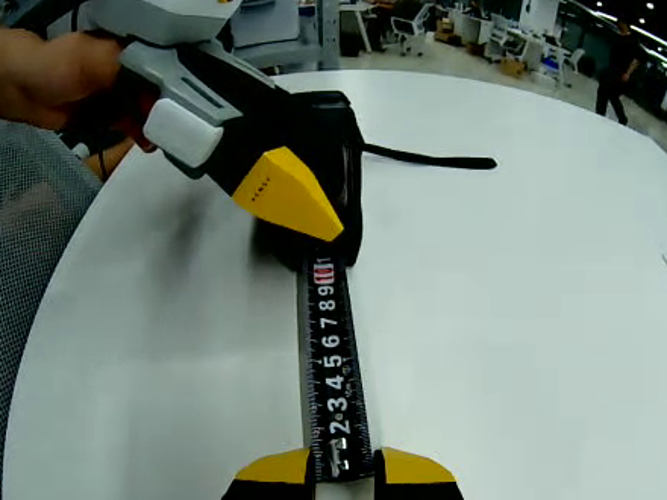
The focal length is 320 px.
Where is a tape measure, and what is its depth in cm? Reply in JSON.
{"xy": [340, 444], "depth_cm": 11.0}
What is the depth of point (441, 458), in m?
0.13
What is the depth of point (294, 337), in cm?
16.3
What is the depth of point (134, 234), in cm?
21.1
